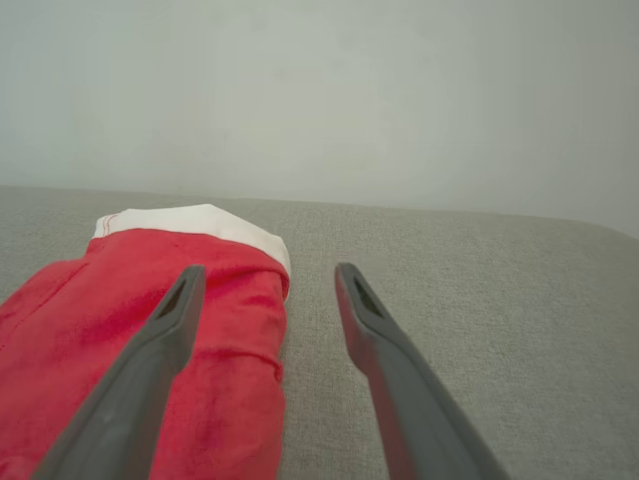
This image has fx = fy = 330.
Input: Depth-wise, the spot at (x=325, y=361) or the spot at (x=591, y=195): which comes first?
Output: the spot at (x=325, y=361)
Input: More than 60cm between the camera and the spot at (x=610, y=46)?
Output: nope
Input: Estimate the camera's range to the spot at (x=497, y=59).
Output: about 42cm
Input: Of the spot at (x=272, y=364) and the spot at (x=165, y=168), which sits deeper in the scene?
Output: the spot at (x=165, y=168)
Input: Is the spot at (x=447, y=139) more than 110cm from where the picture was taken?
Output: nope
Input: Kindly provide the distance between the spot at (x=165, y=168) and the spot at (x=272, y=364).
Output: about 47cm
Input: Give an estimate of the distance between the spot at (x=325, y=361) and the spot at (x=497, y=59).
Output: about 42cm
